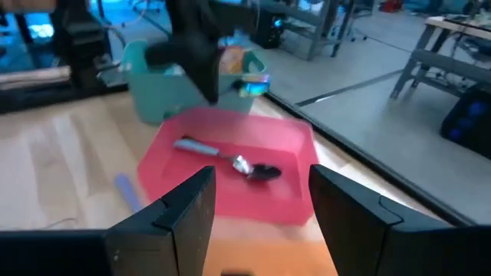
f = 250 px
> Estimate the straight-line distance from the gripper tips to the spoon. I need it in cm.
31.4 cm
